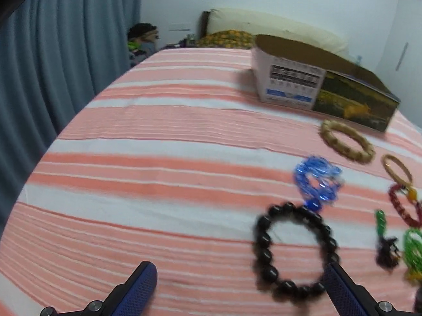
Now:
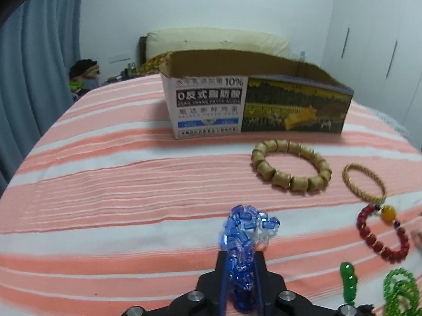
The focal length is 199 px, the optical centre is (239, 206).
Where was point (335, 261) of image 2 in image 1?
[372, 207]
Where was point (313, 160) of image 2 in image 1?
[362, 142]
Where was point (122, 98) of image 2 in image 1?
[202, 61]
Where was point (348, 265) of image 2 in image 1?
[381, 212]
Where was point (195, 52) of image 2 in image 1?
[276, 38]
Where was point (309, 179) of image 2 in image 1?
[360, 153]
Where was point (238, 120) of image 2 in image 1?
[311, 100]
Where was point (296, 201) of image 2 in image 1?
[349, 163]
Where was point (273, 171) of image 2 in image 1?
[336, 140]
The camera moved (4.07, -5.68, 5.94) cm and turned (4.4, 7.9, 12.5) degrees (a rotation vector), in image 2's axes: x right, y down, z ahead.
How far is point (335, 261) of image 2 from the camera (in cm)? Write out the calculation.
Match in image 1: (372, 207)
Lens distortion: too large to triangulate
Depth by eye: about 14.1 cm
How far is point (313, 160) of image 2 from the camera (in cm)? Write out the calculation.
Match in image 1: (362, 142)
Lens distortion: too large to triangulate
Depth by eye: about 22.2 cm
